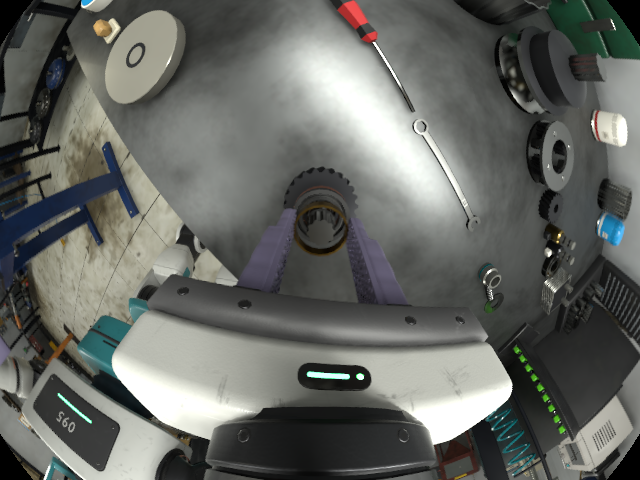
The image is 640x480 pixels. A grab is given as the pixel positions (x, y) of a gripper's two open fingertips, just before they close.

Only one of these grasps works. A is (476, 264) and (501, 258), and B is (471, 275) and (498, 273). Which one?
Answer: B

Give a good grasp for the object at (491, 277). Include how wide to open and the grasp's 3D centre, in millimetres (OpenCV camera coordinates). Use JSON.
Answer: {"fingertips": [[476, 283], [496, 260]], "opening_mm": 56, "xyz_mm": [301, 58, 327]}

